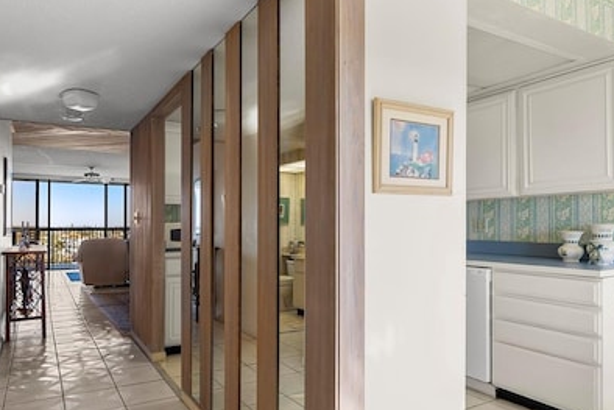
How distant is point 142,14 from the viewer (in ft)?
6.91

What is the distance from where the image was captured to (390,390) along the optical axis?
166 centimetres

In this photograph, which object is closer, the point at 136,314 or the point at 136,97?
the point at 136,97

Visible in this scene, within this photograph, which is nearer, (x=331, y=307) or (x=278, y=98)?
(x=331, y=307)

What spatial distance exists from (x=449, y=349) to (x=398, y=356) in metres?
0.30

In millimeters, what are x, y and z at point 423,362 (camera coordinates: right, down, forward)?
(450, 630, 1763)

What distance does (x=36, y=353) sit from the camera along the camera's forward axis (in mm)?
3805

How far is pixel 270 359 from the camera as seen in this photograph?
1.84 meters

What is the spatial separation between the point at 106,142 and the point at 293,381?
226 inches

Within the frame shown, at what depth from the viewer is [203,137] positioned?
8.71 feet

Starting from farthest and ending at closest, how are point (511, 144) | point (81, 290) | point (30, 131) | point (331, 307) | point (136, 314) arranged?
1. point (81, 290)
2. point (30, 131)
3. point (136, 314)
4. point (511, 144)
5. point (331, 307)

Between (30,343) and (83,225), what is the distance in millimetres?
7815

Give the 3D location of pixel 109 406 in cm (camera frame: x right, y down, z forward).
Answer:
(-134, 136, 275)

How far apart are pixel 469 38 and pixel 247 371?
7.45 ft

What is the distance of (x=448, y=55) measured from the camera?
75.1 inches

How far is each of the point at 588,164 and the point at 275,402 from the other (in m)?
2.61

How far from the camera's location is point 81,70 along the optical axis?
2.77 m

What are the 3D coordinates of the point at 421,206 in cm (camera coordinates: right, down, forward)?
(44, 1, 177)

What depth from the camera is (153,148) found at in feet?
12.3

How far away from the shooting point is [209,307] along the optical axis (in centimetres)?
252

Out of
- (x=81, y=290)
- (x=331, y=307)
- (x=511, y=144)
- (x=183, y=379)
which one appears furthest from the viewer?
(x=81, y=290)

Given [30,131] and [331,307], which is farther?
[30,131]

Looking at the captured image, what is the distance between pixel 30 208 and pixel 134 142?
304 inches
